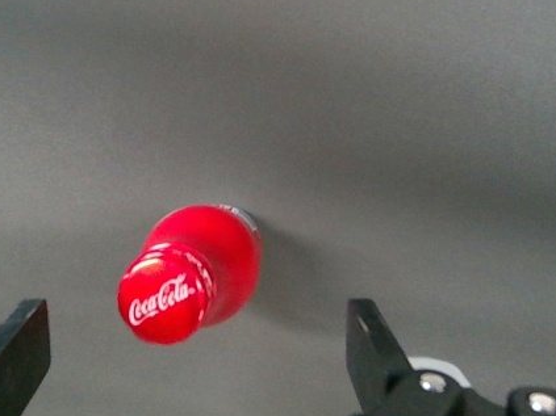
- the bottle at 188,276 camera range (centimeters): 15
